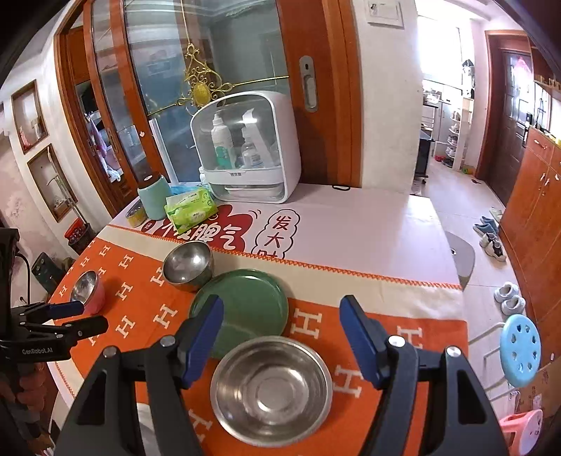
Tell me how far into the scene point (395,112) sits, measured from the camera.
A. 2.359 m
B. 1.314 m
C. 0.732 m
D. 0.408 m
=> D. 0.408 m
Estimate depth: point (421,192).
A. 3.599 m
B. 1.734 m
=> B. 1.734 m
If I'm looking through this camera, how far away is point (170,137)?
A. 0.663 m
B. 0.390 m
C. 0.230 m
=> A. 0.663 m
